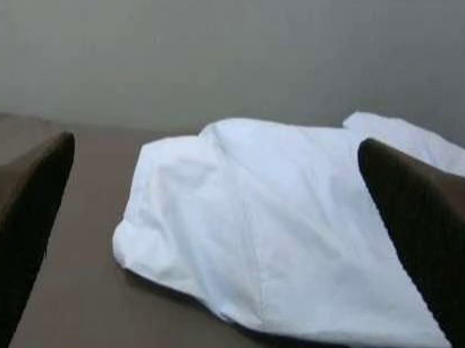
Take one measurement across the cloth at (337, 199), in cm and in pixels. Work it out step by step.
Actual size ~ 28.5 cm
Endpoints: (313, 340), (352, 115)
Size in the image = sqrt((352 - 313)**2 + (340 - 115)**2) = 228 px
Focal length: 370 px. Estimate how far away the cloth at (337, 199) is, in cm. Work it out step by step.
Depth = focal length * actual size / size in the image = 370 * 28.5 / 228 = 46.2 cm
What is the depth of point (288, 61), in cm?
74.8
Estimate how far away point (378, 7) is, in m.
0.71
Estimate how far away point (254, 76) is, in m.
0.76
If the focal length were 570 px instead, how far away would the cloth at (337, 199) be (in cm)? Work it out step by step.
Depth = focal length * actual size / size in the image = 570 * 28.5 / 228 = 71.2 cm
